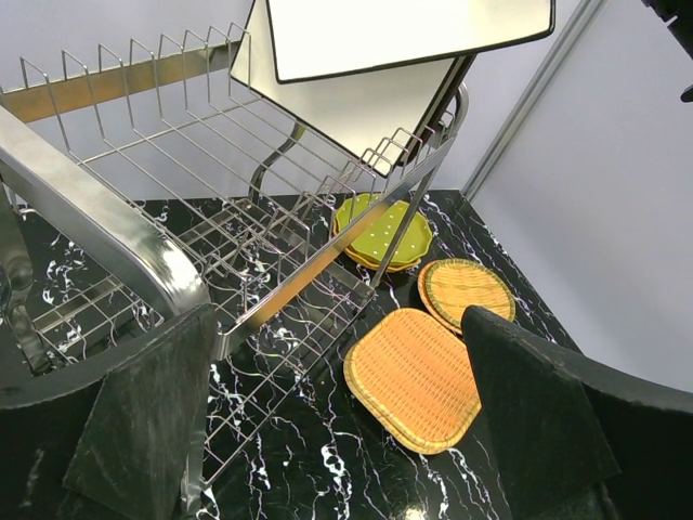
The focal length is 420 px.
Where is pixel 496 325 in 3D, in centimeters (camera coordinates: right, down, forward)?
(4.3, 1.8, 12.1)

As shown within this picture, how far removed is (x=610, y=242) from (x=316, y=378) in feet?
1.98

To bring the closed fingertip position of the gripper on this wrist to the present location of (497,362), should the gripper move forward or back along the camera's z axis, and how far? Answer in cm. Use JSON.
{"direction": "back", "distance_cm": 3.1}

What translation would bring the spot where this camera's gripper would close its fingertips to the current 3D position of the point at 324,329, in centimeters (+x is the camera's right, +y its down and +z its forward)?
(-3.7, 8.8, 54.2)

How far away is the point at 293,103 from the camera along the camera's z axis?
42.2cm

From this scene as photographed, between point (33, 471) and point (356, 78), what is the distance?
0.40m

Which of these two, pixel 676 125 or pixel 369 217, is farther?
pixel 676 125

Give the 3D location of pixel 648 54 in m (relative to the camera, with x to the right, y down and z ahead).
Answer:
(0.507, -0.354, 0.706)

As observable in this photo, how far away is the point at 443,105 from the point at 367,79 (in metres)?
0.08

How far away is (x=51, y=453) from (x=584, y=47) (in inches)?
38.98

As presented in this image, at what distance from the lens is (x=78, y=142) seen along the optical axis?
2.075 feet

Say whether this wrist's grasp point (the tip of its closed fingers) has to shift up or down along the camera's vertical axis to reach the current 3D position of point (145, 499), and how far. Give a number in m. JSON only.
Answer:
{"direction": "down", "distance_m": 0.034}

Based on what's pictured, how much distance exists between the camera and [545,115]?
2.897 ft

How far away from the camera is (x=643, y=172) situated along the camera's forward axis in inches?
28.65

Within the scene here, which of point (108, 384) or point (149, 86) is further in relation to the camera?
point (149, 86)

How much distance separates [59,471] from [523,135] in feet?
3.36

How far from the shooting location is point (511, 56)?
32.19 inches

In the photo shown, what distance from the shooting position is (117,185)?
0.71 metres

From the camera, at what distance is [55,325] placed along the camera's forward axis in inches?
22.20

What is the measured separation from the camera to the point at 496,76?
84.4 centimetres

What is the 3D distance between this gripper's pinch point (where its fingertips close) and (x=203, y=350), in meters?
0.05

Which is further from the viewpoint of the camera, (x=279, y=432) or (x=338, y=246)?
(x=279, y=432)

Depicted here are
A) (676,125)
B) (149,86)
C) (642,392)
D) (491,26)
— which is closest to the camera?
(642,392)

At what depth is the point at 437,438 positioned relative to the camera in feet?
1.92

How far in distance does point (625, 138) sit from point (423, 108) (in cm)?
56.6

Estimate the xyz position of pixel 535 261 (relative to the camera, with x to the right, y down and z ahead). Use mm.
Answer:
(419, -5, 940)

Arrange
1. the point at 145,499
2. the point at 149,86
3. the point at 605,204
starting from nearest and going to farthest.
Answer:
the point at 145,499
the point at 149,86
the point at 605,204
